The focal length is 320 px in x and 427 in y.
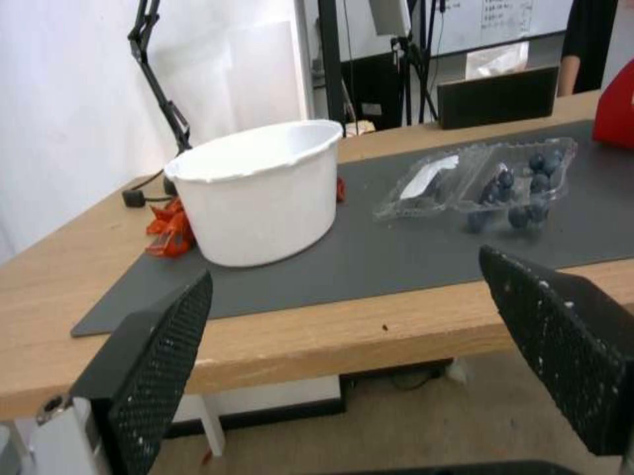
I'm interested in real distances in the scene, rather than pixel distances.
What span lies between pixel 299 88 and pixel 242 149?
33.5 centimetres

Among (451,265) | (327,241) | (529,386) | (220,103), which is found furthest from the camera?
(529,386)

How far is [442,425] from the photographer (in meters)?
1.079

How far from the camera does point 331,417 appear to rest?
116.3cm

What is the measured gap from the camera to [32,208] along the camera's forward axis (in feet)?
2.975

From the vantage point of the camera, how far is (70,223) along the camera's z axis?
0.640m

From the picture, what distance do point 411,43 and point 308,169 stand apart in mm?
1830

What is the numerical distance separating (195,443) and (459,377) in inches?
38.52

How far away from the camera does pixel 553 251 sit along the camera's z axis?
11.90 inches

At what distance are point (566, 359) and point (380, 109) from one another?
9.068 feet

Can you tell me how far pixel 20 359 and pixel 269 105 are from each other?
2.026 feet

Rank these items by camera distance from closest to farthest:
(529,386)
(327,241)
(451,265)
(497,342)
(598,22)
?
(497,342)
(451,265)
(327,241)
(529,386)
(598,22)

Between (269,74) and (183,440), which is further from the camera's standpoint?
(183,440)

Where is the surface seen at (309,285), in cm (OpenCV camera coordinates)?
(-0.7, 3.4, 32.7)

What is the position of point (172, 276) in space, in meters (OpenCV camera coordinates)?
(-0.177, 0.033, 0.392)

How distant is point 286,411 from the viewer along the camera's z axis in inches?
45.79

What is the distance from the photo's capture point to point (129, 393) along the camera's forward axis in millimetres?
71

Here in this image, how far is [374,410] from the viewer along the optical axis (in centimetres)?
116.0

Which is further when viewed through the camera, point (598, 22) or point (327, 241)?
point (598, 22)

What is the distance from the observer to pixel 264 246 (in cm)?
36.0

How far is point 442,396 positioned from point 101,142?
1.243 meters

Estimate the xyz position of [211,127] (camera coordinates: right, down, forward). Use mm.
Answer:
(-281, -225, 854)

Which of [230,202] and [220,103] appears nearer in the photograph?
[230,202]
